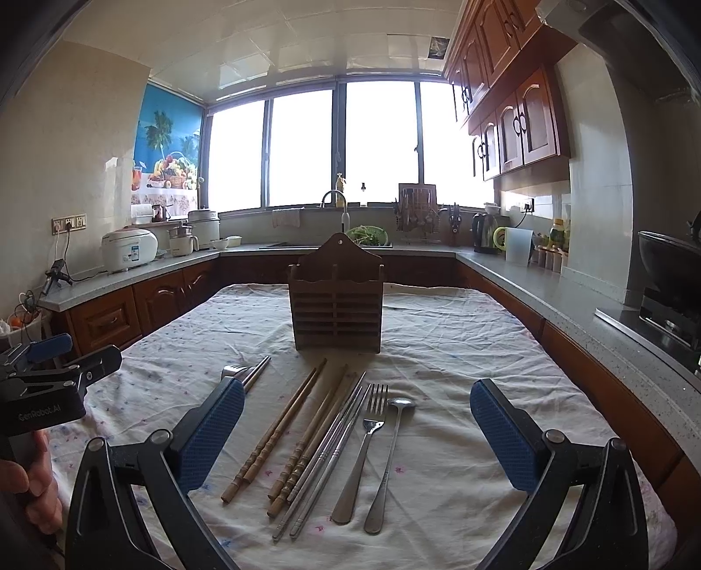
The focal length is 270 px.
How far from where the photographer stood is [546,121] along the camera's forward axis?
2.190 feet

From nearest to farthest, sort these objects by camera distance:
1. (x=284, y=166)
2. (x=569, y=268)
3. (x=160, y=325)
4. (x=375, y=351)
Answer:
(x=375, y=351), (x=569, y=268), (x=160, y=325), (x=284, y=166)

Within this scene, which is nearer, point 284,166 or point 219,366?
point 219,366

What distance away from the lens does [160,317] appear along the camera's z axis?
1.066 meters

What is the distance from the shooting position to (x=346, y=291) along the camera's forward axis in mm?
406

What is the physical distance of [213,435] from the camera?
0.074 metres

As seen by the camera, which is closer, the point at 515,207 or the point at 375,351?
the point at 375,351

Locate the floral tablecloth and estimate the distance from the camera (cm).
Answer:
[460,333], 48.0 cm

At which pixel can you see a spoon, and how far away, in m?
(389,461), 0.215 m

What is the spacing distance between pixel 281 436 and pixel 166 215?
2.064 m

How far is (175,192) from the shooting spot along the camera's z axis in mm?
1776

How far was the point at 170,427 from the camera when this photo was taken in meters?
0.227

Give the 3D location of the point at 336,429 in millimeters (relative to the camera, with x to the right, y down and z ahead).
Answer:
(-20, 133, 257)

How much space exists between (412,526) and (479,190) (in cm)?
225.7

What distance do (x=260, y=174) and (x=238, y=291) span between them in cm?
179.6

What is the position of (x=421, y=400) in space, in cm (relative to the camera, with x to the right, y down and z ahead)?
(7.8, 11.9, 30.2)

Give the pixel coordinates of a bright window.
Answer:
(342, 145)

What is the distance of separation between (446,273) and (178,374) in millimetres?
1330

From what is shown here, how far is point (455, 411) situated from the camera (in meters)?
0.276

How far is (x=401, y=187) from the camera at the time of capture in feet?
5.783

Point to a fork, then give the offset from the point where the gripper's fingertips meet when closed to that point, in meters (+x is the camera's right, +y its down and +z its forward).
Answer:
(366, 443), offset (0.009, 0.102, 0.108)

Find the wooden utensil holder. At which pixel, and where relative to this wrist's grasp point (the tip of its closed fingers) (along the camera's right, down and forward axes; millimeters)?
(336, 298), offset (-31, -40, 282)
